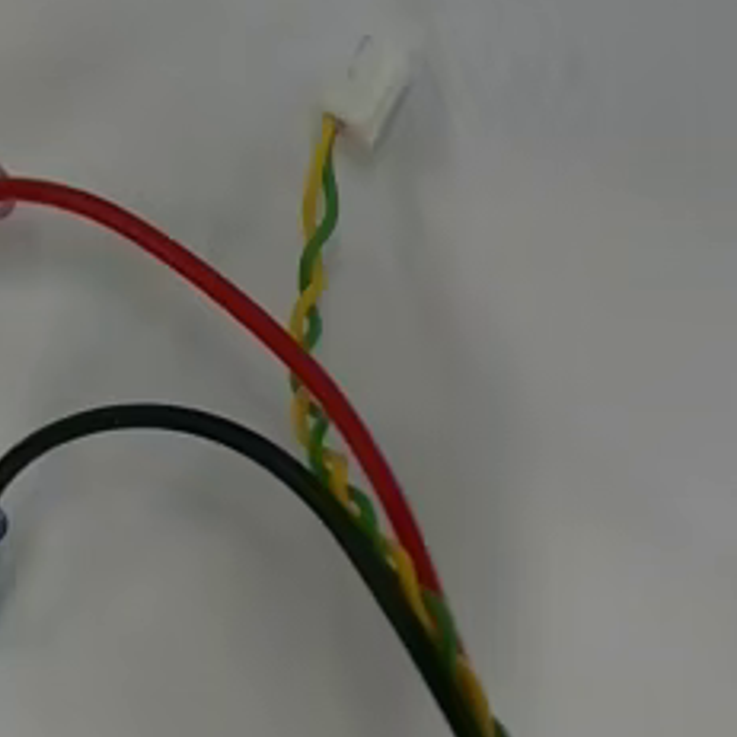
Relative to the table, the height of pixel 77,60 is 0 millimetres.
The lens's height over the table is 116 millimetres.
